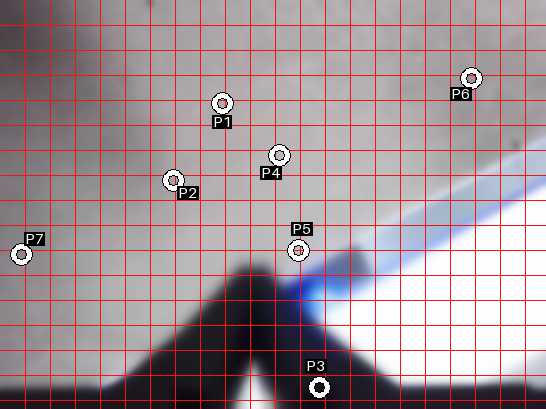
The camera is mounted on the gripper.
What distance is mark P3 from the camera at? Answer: Around 0.077 m.
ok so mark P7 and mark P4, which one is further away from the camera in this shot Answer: Mark P4.
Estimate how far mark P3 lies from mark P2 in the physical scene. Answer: Around 0.234 m.
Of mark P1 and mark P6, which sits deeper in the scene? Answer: Mark P6.
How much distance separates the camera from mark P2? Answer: Around 0.298 m.
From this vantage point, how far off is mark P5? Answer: Around 0.321 m.
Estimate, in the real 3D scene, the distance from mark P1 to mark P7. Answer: Around 0.136 m.
